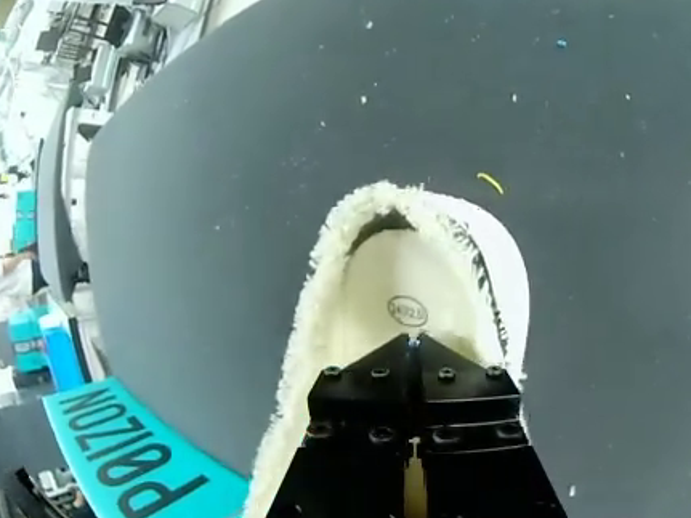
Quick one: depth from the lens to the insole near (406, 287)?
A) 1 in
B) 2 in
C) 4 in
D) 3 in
C)
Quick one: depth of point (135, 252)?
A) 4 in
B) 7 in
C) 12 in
C)
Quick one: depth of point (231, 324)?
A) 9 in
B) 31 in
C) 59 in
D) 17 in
A)
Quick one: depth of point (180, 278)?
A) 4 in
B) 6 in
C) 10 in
C)
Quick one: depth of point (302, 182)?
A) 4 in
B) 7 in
B)
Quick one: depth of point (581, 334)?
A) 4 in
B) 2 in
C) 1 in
A)
